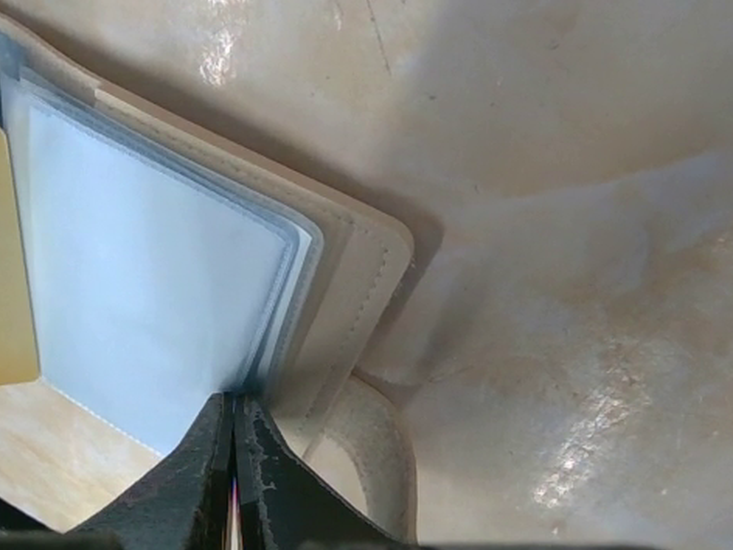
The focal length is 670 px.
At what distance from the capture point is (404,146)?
10.2cm

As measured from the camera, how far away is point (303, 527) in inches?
2.99

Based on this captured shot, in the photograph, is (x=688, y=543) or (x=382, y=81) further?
(x=688, y=543)

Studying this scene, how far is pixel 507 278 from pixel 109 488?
0.171 metres

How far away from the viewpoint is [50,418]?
204 mm

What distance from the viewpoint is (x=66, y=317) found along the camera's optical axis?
5.89 inches

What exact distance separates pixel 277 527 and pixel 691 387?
68 mm

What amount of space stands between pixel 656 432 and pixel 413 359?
40 millimetres

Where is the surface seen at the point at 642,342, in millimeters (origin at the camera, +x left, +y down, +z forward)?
(-40, 10, 107)

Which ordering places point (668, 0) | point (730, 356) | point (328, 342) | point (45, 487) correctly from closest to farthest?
point (668, 0), point (730, 356), point (328, 342), point (45, 487)

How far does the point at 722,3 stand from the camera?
0.259 ft

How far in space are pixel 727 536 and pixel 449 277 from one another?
66mm

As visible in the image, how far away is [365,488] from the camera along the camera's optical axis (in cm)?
14.9

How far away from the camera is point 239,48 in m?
0.102

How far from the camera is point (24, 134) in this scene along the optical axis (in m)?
0.121

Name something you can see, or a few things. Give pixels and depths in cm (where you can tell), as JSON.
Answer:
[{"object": "clear sleeves", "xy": [140, 278]}, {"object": "tan cover", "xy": [373, 278], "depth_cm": 11.5}]

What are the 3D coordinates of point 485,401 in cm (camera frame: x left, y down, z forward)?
(-2.1, 2.3, 12.5)

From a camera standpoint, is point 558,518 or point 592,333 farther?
point 558,518
